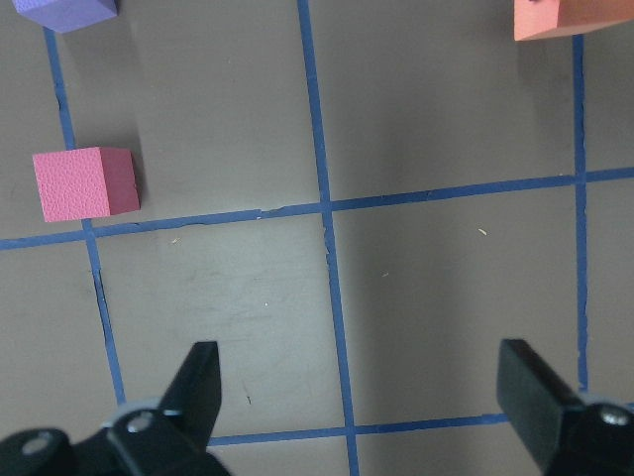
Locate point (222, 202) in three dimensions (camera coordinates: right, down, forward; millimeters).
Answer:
(-100, -33, 451)

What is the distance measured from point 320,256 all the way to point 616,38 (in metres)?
0.33

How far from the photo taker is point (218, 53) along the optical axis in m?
0.43

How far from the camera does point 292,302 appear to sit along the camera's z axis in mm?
465

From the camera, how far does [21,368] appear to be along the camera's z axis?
19.33 inches

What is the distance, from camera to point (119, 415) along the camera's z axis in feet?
1.62

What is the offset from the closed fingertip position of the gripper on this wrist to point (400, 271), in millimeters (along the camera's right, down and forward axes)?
(62, -5, 295)

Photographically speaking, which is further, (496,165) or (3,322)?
(3,322)

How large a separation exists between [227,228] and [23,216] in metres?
0.21

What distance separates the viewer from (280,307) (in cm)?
46.7

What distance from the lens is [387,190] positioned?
0.44 m

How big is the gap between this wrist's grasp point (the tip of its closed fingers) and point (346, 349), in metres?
0.32

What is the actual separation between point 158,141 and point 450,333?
0.34m

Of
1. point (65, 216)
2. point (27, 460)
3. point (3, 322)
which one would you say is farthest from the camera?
point (3, 322)

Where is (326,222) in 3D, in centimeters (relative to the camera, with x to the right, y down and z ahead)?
(0.1, -1.3, 44.9)

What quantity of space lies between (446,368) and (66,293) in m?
0.40

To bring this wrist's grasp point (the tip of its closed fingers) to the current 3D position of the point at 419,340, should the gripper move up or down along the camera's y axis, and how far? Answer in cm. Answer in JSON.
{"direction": "down", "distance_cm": 6.6}

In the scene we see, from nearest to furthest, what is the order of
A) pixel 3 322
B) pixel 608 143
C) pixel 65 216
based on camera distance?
pixel 65 216 < pixel 608 143 < pixel 3 322

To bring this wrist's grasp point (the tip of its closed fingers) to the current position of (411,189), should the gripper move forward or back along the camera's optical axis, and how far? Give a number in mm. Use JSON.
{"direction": "forward", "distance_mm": 281}

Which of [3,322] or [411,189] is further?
[3,322]

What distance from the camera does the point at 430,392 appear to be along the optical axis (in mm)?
475

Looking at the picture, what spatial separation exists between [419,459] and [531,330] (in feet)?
0.59

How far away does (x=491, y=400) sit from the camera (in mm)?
473

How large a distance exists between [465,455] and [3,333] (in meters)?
0.50

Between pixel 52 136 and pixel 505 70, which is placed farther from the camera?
pixel 52 136

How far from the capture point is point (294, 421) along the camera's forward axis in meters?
0.49

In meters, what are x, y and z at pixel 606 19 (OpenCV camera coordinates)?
(0.214, -0.165, 0.350)
